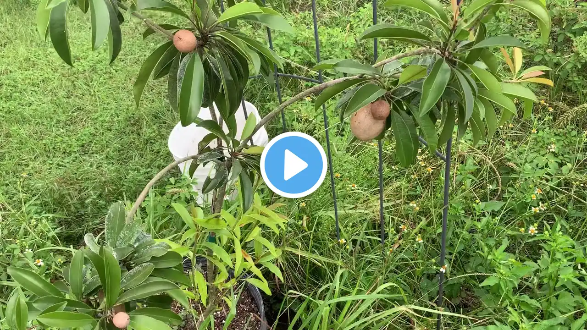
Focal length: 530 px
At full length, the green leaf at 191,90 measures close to 0.110 m.
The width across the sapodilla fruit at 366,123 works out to 0.055 m.
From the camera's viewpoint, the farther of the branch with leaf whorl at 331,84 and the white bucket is the white bucket.
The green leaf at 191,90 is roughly 0.033 m across.
